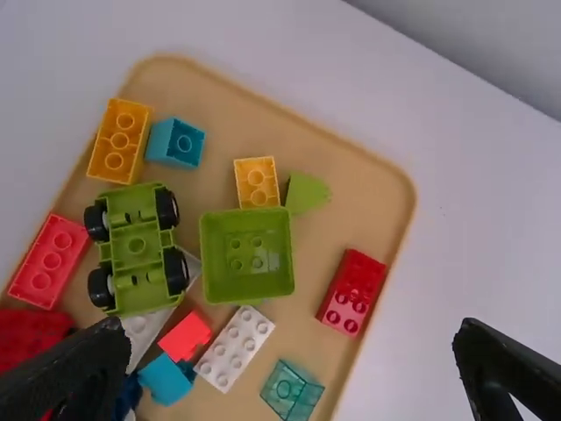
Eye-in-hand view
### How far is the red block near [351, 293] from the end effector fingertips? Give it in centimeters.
The red block near [351, 293] lies roughly 18.9 cm from the fingertips.

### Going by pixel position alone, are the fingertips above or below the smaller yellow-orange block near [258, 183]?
The fingertips appear below the smaller yellow-orange block near [258, 183] in the photo.

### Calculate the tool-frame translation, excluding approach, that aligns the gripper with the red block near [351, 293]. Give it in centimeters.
The in-plane displacement from the gripper axis to the red block near [351, 293] amounts to 5.0 cm right and 10.6 cm down.

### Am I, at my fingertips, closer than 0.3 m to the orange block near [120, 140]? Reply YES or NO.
YES.

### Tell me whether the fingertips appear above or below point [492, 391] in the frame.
The fingertips appear above point [492, 391] in the frame.

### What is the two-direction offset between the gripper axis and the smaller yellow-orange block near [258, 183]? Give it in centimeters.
The in-plane displacement from the gripper axis to the smaller yellow-orange block near [258, 183] amounts to 2.4 cm left and 2.6 cm down.

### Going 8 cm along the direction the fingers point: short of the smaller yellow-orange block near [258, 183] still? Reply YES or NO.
YES.

